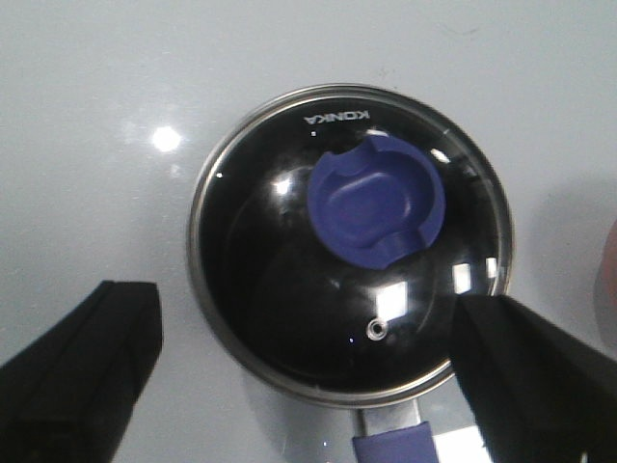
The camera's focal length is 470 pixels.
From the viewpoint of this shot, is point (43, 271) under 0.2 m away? No.
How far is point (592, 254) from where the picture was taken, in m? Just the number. 0.353
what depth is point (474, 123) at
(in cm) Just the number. 38.0
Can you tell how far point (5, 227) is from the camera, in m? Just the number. 0.324
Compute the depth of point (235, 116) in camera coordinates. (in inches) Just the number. 14.3
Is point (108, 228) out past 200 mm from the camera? Yes.
